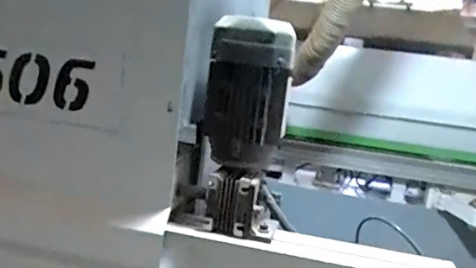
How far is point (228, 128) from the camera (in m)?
0.647
